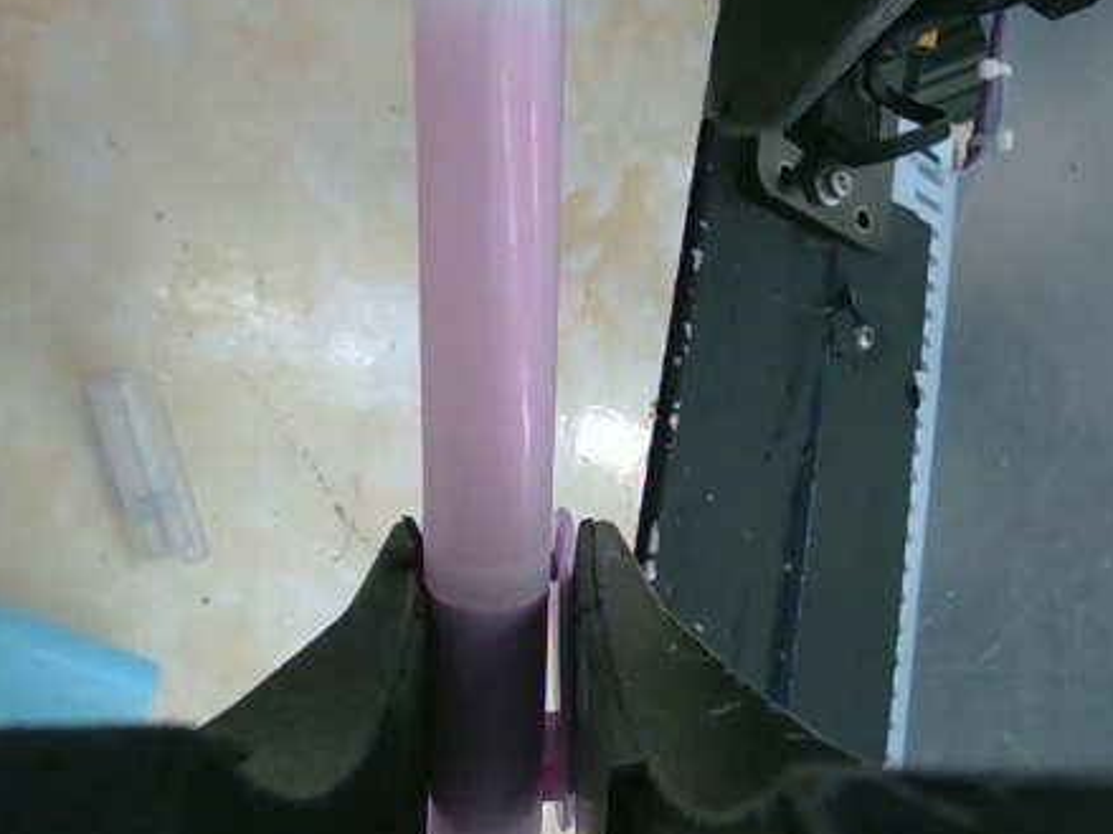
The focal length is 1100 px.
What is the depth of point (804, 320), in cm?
37.2
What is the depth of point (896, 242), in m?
0.406
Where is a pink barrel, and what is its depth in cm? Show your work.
Pixel: (488, 178)
Edges: (419, 343), (556, 343)
Span in pixels = 556 − 419 = 137 px
Real span ≈ 1.4 cm
Distance from the camera = focal length × real span ÷ span in pixels = 1100 × 1.4 ÷ 137 = 11.2 cm
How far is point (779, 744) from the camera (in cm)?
7.7
